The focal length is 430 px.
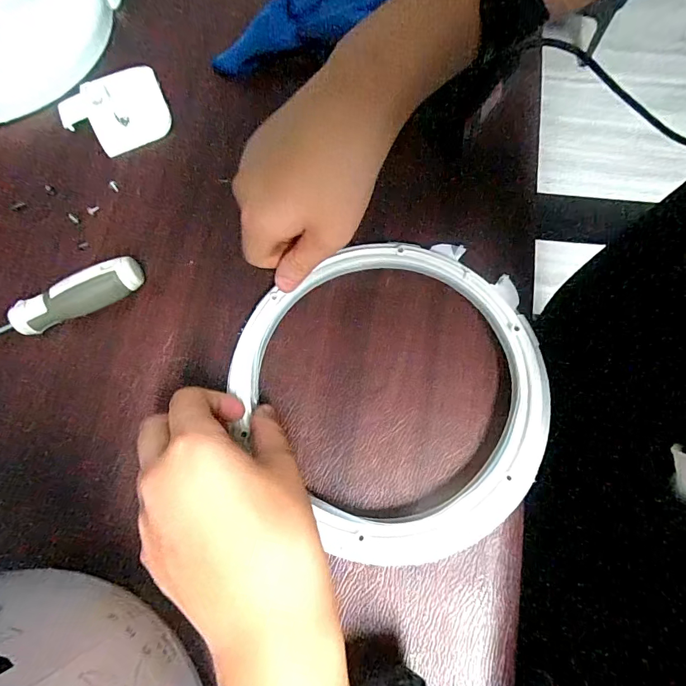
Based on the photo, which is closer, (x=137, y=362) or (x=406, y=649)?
(x=406, y=649)

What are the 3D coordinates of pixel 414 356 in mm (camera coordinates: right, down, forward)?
(48, 9, 286)

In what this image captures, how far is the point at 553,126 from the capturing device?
46.6 cm

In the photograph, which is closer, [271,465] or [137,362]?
[271,465]

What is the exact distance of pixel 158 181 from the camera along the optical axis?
0.34 metres

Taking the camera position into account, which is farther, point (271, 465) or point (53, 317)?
point (53, 317)

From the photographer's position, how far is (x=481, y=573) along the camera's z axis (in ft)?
0.81

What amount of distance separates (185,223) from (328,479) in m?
0.21

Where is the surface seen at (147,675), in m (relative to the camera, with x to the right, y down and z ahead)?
(-0.083, 0.141, 0.181)

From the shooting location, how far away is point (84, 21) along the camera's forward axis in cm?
39.1

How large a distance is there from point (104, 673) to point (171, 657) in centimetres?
4.4

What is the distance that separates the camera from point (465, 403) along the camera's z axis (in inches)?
10.78

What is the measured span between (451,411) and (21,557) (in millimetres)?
259

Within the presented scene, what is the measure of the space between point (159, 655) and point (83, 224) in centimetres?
29.0

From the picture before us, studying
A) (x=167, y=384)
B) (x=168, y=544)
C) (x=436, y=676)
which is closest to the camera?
(x=168, y=544)

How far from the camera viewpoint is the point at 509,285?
292 mm

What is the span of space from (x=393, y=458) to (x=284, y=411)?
76 mm

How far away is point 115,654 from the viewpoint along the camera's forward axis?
17.5 cm

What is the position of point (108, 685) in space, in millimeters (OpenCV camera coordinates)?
(-89, 131, 162)

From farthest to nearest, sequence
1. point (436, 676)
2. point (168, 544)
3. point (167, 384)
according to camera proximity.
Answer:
point (167, 384), point (436, 676), point (168, 544)

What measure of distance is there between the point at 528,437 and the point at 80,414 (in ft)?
0.95

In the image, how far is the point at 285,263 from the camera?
0.852 ft

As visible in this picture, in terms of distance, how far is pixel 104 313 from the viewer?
30.2cm
